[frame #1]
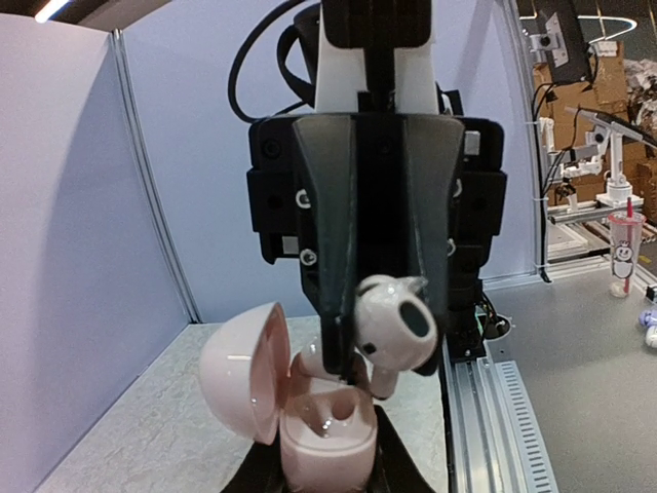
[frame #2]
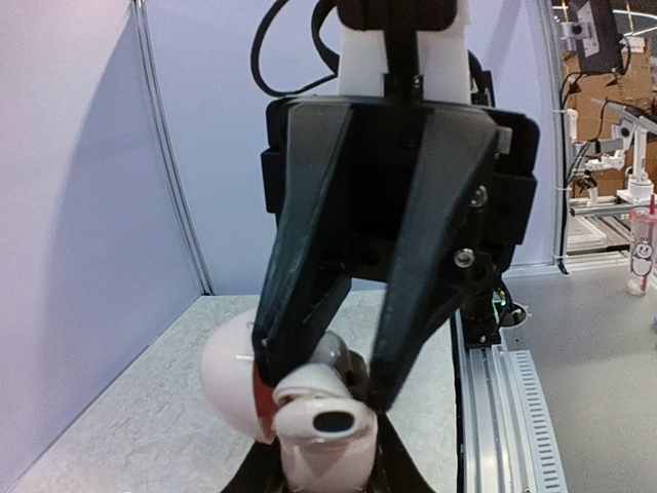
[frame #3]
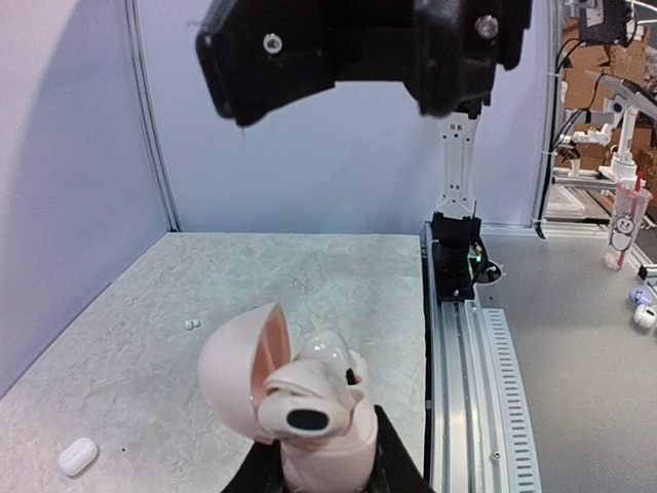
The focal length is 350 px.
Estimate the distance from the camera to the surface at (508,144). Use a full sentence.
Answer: In this image, the depth of the surface at (508,144) is roughly 28.1 inches.
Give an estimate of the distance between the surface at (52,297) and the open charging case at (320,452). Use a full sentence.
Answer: Going straight from the surface at (52,297) to the open charging case at (320,452) covers 30.7 inches.
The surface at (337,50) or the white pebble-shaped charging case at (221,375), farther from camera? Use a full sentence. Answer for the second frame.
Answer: Between the surface at (337,50) and the white pebble-shaped charging case at (221,375), the object deeper in the scene is the surface at (337,50).
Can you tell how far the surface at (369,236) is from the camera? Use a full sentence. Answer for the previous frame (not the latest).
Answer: The surface at (369,236) lies at roughly 4.9 inches from the camera.
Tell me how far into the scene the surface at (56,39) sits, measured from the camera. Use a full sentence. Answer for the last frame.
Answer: The surface at (56,39) is at a depth of 20.2 inches.
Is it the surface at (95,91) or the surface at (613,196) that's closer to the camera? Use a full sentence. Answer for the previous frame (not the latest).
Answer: Between the surface at (613,196) and the surface at (95,91), the nearer to the camera turns out to be the surface at (95,91).
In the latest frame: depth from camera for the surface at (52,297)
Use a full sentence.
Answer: From where the picture was taken, the surface at (52,297) is about 22.7 inches away.
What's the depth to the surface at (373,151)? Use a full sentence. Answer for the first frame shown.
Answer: The distance from the camera to the surface at (373,151) is 4.5 inches.
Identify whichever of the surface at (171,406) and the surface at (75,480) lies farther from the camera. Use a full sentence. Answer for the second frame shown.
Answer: Depth comparison of the surface at (171,406) and the surface at (75,480): the farther is the surface at (171,406).
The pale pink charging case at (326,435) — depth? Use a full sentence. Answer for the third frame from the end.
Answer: The photo places the pale pink charging case at (326,435) at a depth of 2.5 inches.
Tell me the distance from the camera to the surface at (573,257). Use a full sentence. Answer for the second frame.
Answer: From the lens, the surface at (573,257) is about 30.6 inches away.
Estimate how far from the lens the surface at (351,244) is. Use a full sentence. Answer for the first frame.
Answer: From the lens, the surface at (351,244) is about 2.8 inches away.
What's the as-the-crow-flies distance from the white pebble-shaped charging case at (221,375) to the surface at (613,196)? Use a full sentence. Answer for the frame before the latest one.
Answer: A string stretched from the white pebble-shaped charging case at (221,375) to the surface at (613,196) would measure 59.6 inches.
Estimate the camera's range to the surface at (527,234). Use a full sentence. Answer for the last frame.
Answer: In camera coordinates, the surface at (527,234) has a depth of 29.9 inches.
